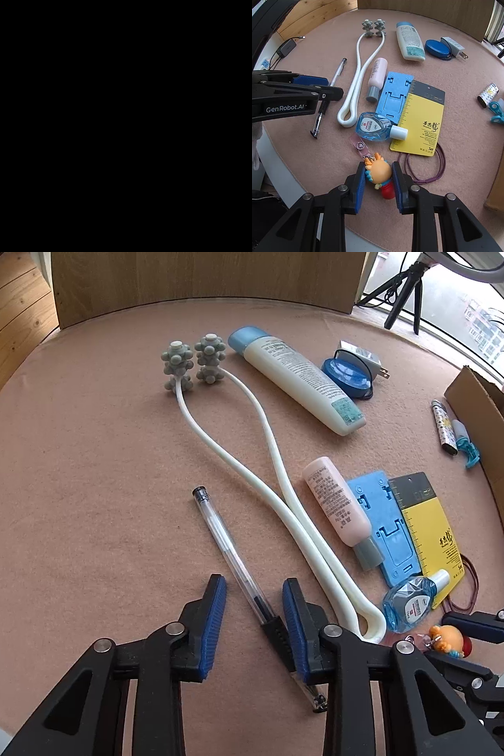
**What is the depth value of the pink felt mat @ (x=94, y=506) in centimetres?**
14 centimetres

**Guess how far the black grip @ (x=279, y=640) is from the lens. In centimetres, please.**
11 centimetres

**From the camera, how far is the white roller massager @ (x=274, y=447) in centimetres?**
15 centimetres

